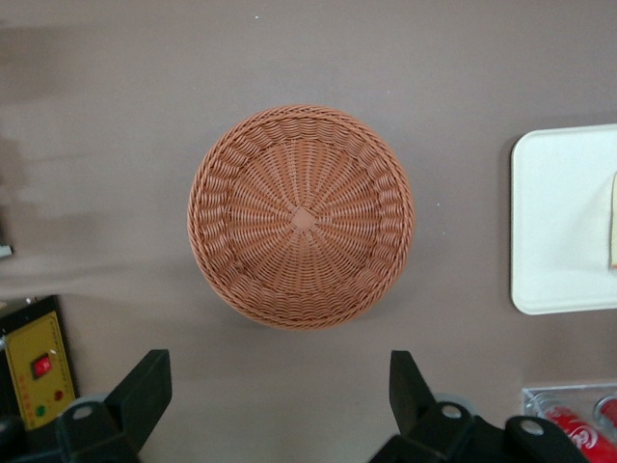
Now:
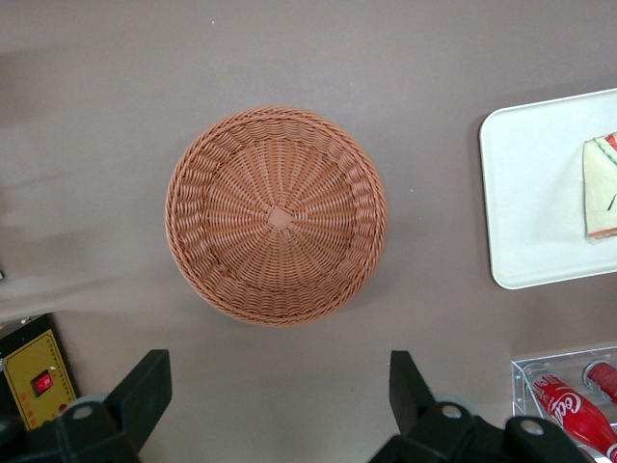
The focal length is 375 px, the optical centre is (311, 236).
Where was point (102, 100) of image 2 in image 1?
[136, 83]
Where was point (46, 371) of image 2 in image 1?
[46, 354]
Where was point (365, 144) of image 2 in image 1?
[396, 153]
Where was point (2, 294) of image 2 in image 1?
[9, 270]
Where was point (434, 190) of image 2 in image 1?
[460, 206]
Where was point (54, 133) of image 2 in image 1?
[83, 112]
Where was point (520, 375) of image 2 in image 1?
[531, 404]
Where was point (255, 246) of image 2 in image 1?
[276, 245]
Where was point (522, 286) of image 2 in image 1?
[540, 313]
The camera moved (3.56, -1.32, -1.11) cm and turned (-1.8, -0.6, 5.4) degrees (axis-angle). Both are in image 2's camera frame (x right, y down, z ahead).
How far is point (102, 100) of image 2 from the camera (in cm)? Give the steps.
Match in image 1: (136, 83)
Lens distortion: small
Corrected for the turn = (136, 83) rotated by (1.8, 0.6, -5.4) degrees = (124, 87)
Parallax in x = 124 - 102 = 22 px
Pixels from centre = 124 - 311 = -187 px
Depth = (focal length · move right - pixels from centre · move ahead) / parallax = (375 · 3.56 - (-187) · (-1.11)) / 22 = (1335 - 207.57) / 22 = 1127.43 / 22 = 51.2 cm
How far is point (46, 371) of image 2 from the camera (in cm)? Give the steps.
Match in image 1: (46, 354)
Lens distortion: small
Corrected for the turn = (46, 354) rotated by (1.8, 0.6, -5.4) degrees = (66, 364)
Parallax in x = 66 - 46 = 20 px
Pixels from centre = 66 - 311 = -245 px
Depth = (focal length · move right - pixels from centre · move ahead) / parallax = (375 · 3.56 - (-245) · (-1.11)) / 20 = (1335 - 271.95) / 20 = 1063.05 / 20 = 53.2 cm
